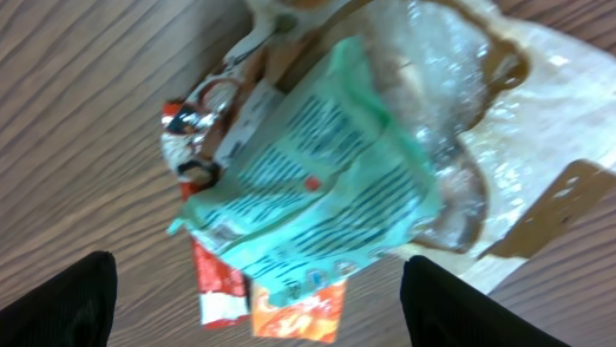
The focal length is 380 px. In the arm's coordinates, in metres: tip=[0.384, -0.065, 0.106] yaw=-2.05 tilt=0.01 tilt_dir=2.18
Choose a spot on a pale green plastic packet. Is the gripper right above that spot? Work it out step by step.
Pale green plastic packet: at (325, 197)
Where the gripper would land: (263, 146)
Offset right in the picture ≈ 0.024 m
Offset up in the picture ≈ -0.014 m
Picture right, in the arm's axes = (cos(yaw), sin(yaw)) = (cos(-2.05), sin(-2.05)) = (-0.461, -0.887)
Picture up, in the arm's axes = (-sin(yaw), cos(yaw)) = (0.887, -0.461)
Move = offset right × picture right + offset up × picture up = 0.024 × (-0.461, -0.887) + (-0.014) × (0.887, -0.461) = (-0.023, -0.015) m
New position = tip + move = (0.384, -0.065) + (-0.023, -0.015) = (0.361, -0.080) m
Length of the move = √((-0.023)² + (-0.015)²) = 0.027 m
Lined up (within 0.02 m)? 0.027 ≥ 0.02, so no
